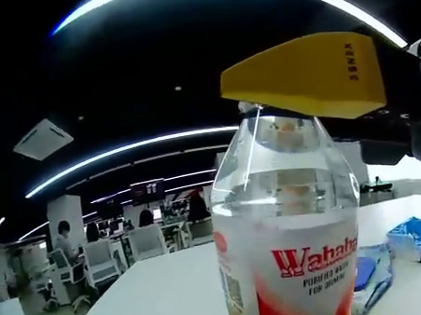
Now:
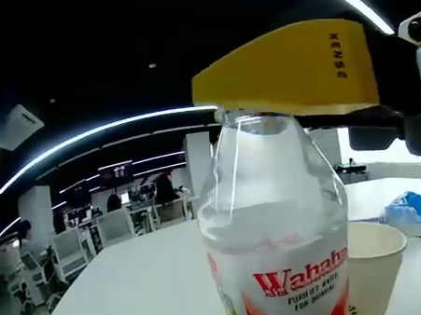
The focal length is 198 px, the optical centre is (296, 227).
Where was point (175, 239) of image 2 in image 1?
[203, 258]
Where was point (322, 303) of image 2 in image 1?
moved
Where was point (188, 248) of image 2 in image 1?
[214, 267]
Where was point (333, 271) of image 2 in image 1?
moved
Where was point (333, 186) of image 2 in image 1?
moved
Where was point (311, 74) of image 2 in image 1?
moved
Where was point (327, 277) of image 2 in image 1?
moved
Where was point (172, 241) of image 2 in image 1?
[201, 260]
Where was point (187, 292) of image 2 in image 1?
[209, 303]
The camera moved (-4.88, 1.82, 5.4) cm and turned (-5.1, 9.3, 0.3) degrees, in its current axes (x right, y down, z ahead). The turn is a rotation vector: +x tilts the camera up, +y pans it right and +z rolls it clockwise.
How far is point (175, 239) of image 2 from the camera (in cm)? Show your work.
Match in image 1: (203, 258)
Lens distortion: too large to triangulate
Estimated depth ≈ 50.9 cm
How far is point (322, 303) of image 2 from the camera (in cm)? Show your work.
Match in image 1: it moved, so can't triangulate
Estimated depth ≈ 6.6 cm
